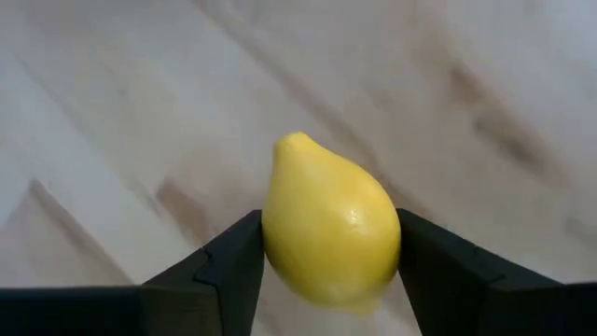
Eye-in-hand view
How far is it from the fingertips to the lemon at (328, 233)?
=> About 0.026 m
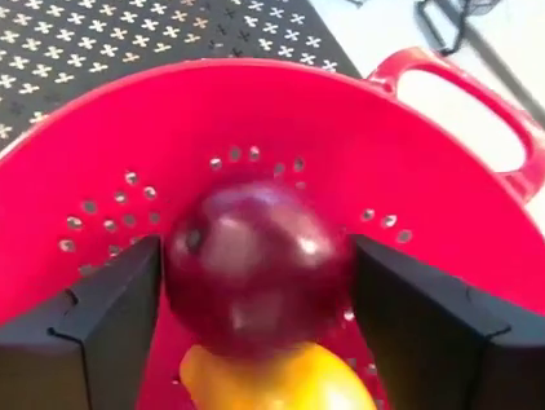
How far is it from the fingertips to the yellow lemon at (270, 382)?
=> About 0.034 m
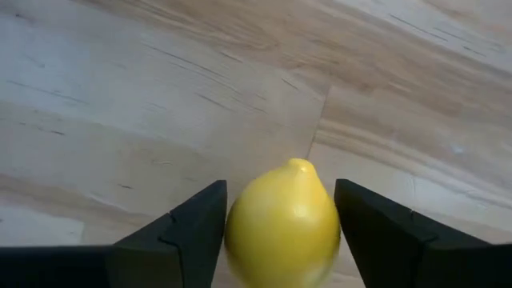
How far is it from the fingertips to the yellow lemon at (282, 224)?
=> About 0.026 m
